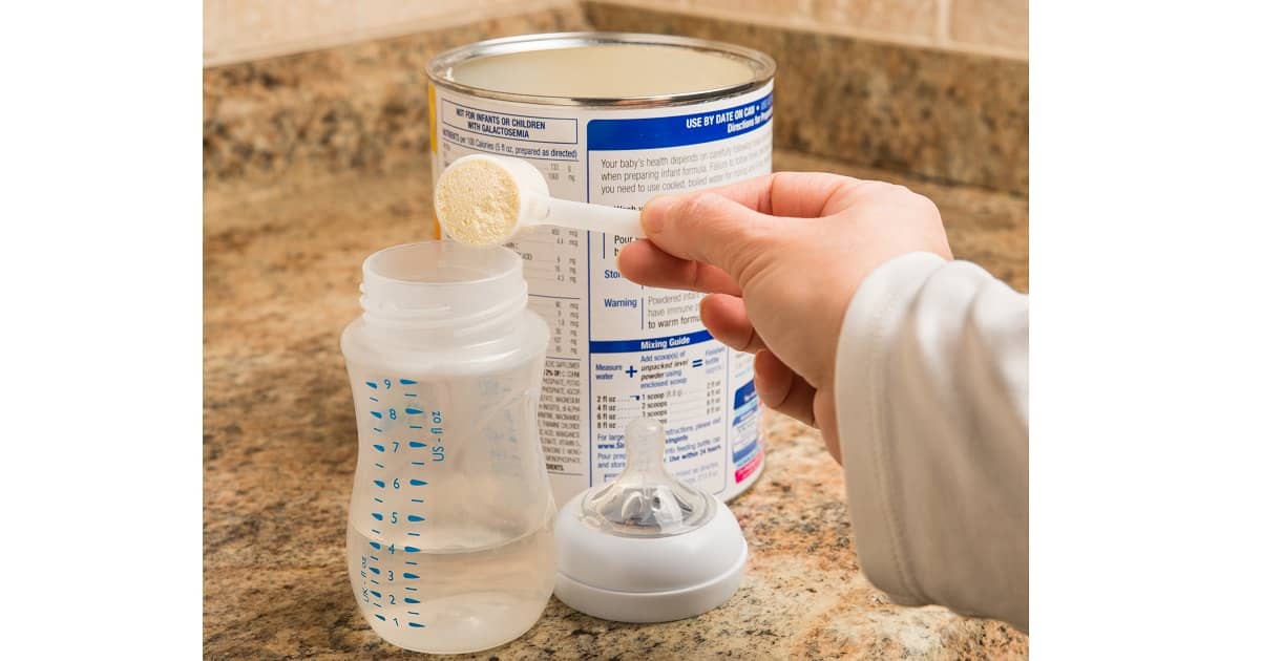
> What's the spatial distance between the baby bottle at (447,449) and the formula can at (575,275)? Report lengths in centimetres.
8.1cm
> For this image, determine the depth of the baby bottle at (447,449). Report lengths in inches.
24.5in
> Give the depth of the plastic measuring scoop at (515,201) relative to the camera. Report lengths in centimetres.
62.7cm
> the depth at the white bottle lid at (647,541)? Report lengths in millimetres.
642mm
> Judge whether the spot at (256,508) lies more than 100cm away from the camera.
No
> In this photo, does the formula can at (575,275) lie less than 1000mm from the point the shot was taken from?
Yes
